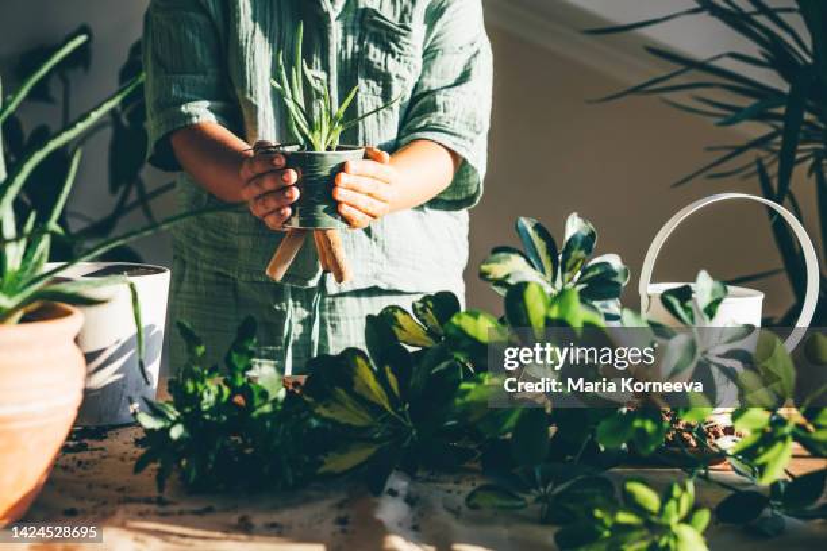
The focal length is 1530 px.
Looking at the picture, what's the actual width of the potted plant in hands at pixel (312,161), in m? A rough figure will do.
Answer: 0.1 m
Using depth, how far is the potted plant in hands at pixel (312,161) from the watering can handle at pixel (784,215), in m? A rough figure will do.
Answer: 0.5 m
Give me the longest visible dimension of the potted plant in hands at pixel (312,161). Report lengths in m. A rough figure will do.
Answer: 0.3 m
